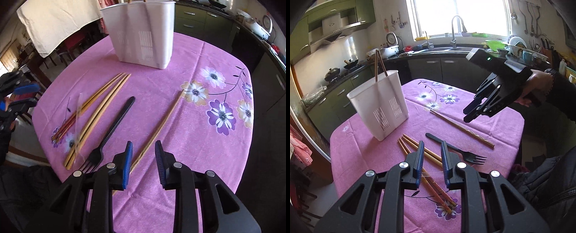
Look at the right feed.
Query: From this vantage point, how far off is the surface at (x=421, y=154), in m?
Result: roughly 0.098 m
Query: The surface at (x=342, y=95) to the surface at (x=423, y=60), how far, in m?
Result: roughly 1.283 m
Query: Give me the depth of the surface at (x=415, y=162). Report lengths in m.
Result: roughly 0.084 m
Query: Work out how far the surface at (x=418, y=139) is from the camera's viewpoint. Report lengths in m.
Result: roughly 0.287 m
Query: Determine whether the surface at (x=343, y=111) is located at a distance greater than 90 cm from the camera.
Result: yes
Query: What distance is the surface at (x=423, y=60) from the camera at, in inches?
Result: roughly 38.7 in
